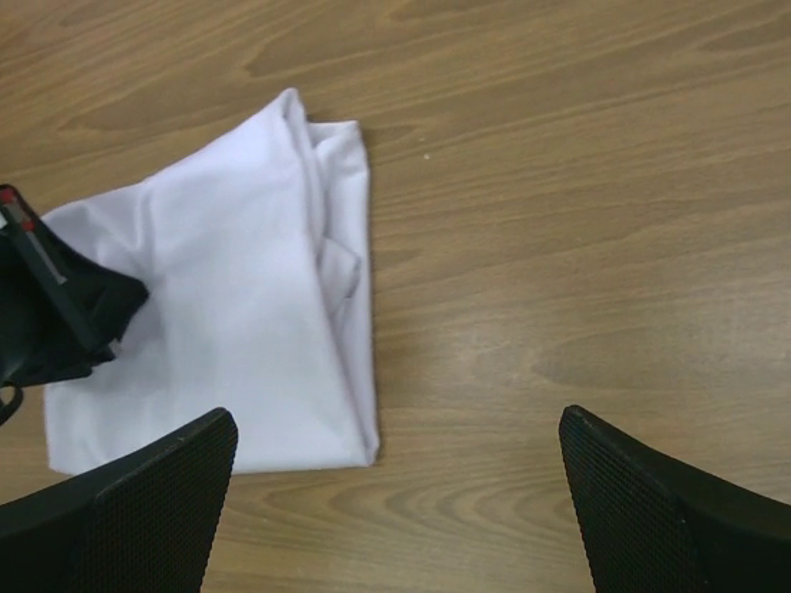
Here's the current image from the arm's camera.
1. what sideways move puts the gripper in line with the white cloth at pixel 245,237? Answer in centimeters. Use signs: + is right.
-9.3
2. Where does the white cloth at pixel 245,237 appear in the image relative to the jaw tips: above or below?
above
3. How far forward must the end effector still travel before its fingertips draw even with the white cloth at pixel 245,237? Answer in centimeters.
18.0
